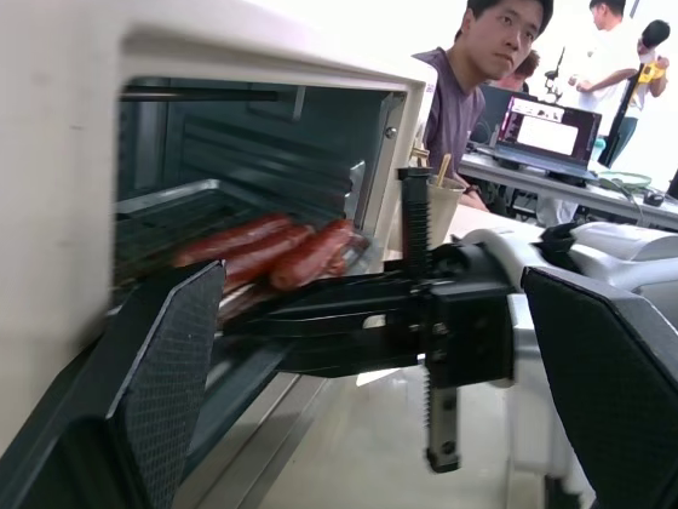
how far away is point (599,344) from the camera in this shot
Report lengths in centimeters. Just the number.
7.5
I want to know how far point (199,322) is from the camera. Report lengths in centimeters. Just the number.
8.8
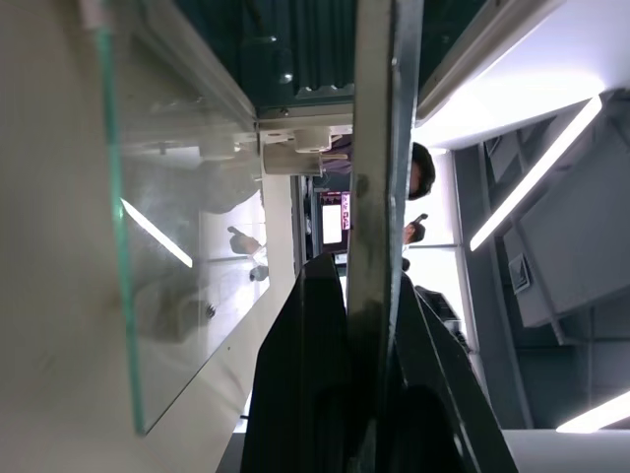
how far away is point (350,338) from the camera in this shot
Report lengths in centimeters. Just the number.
6.3
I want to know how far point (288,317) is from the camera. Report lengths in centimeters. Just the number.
7.1
